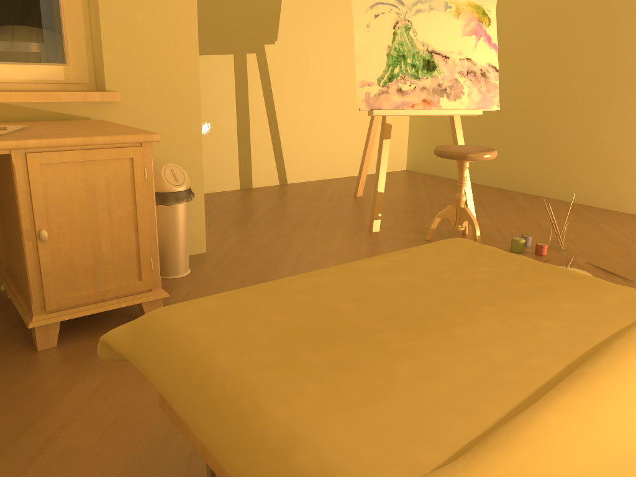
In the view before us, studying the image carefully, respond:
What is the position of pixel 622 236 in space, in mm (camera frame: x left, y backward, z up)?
(-1911, -3456, 10)

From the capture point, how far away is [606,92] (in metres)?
4.08

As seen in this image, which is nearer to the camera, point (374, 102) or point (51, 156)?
point (51, 156)

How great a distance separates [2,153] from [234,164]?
9.48ft

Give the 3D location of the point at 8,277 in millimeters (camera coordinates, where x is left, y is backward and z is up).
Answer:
(1238, -2202, -155)

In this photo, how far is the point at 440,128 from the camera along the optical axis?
5360 millimetres

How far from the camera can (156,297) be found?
209 centimetres

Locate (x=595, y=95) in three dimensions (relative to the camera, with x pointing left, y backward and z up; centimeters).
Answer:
(-209, -414, 108)

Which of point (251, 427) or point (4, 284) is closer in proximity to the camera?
point (251, 427)

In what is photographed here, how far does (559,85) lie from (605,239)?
61.1 inches

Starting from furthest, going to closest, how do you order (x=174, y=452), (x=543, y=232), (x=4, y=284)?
(x=543, y=232) > (x=4, y=284) > (x=174, y=452)

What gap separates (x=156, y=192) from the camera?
8.03 feet

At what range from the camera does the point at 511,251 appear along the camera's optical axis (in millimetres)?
3104

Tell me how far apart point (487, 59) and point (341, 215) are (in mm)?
1401

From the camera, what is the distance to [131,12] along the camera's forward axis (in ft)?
8.05

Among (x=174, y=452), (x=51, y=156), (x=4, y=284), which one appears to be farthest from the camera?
(x=4, y=284)

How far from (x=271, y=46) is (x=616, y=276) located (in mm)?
3103

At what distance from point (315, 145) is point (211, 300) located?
12.7 feet

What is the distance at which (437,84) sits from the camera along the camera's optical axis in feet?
11.4

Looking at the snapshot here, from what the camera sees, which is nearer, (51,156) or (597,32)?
(51,156)

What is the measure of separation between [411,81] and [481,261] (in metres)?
2.09

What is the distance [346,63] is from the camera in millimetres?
4994

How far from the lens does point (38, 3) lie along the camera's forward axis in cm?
236
